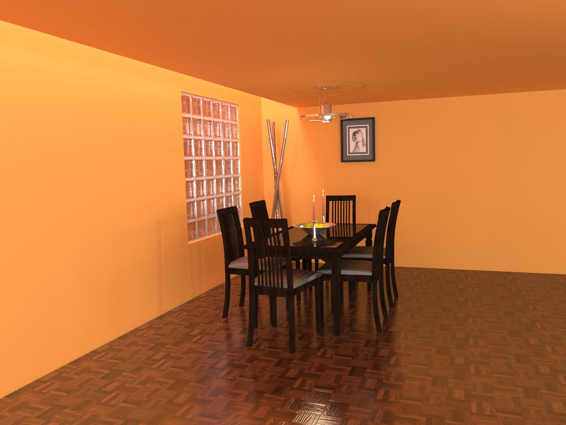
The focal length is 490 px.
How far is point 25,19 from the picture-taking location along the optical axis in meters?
1.94

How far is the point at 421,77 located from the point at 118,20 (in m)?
2.33

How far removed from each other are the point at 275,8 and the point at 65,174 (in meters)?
1.63

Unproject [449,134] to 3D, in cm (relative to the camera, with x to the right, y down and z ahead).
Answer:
(165, -77, 485)

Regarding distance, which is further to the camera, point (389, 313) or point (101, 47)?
point (389, 313)

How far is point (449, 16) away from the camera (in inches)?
81.1

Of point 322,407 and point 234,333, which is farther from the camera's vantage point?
point 234,333

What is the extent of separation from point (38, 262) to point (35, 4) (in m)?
1.41

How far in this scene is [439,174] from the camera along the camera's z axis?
4922 mm

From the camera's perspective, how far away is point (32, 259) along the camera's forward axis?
2.61 metres

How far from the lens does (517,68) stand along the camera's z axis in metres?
3.33

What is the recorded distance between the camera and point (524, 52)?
283 cm

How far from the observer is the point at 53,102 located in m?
2.73

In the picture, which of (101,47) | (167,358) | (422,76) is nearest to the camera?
(101,47)

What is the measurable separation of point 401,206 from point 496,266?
1.09 meters

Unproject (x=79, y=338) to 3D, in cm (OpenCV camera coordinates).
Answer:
(-121, 76, 293)

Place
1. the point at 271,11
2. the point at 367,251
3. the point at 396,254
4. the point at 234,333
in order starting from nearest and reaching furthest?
the point at 271,11
the point at 234,333
the point at 367,251
the point at 396,254

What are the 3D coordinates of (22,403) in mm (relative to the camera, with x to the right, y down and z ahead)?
(-1261, 923, 2376)

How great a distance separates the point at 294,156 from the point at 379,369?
317 cm

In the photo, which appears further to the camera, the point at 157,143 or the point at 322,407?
the point at 157,143

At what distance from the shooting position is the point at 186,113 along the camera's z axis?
405cm

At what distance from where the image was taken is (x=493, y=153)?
15.5ft

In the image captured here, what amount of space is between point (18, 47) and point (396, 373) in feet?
8.48
